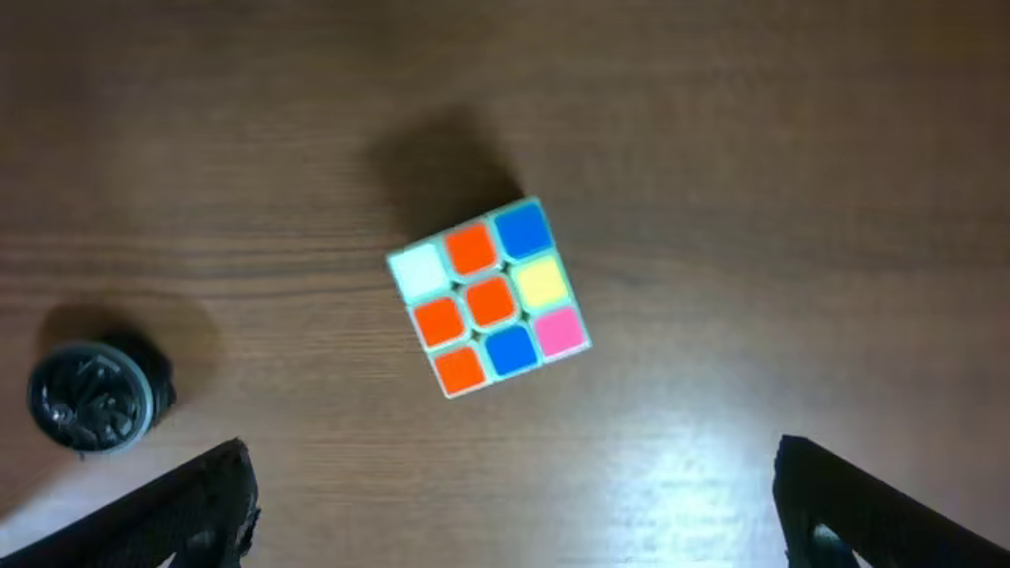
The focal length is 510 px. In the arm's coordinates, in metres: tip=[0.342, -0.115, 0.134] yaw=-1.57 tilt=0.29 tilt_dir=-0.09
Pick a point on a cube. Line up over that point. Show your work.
Cube: pixel (482, 278)
Going straight down, the gripper lands at: (495, 347)
Error right in the image ≈ -0.004 m
Error up in the image ≈ 0.024 m
Image right, in the arm's axes = (cos(yaw), sin(yaw)) = (cos(-1.57), sin(-1.57)) = (0.001, -1.000)
Image up, in the arm's axes = (-sin(yaw), cos(yaw)) = (1.000, 0.001)
Move = error right * image right + error up * image up = -0.004 * (0.001, -1.000) + 0.024 * (1.000, 0.001) = (0.024, 0.004) m
Target = tip + move = (0.342, -0.115) + (0.024, 0.004) = (0.366, -0.111) m
Distance to move = sqrt(0.024^2 + 0.004^2) = 0.024 m
Lined up before moving (within 0.02 m)? 0.024 >= 0.02, so no
